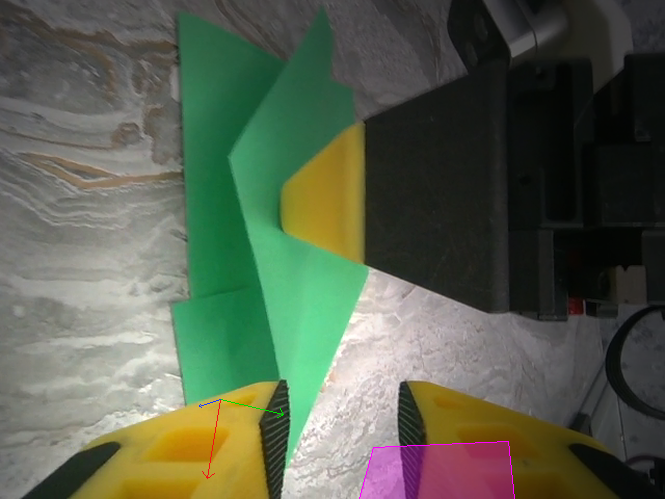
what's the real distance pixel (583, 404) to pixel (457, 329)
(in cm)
It's about 32.6 cm.
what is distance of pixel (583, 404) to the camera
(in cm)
Somewhere near 47.5 cm.
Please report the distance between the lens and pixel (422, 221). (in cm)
I'd say 9.7 cm.
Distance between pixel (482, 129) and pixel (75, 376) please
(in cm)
Roughly 12.1 cm.
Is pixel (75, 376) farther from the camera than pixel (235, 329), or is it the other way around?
Pixel (235, 329) sits farther back.
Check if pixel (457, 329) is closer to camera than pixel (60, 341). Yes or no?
No.
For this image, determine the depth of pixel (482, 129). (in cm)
Its depth is about 9.4 cm.
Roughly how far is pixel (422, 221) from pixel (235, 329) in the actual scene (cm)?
Roughly 8.1 cm.
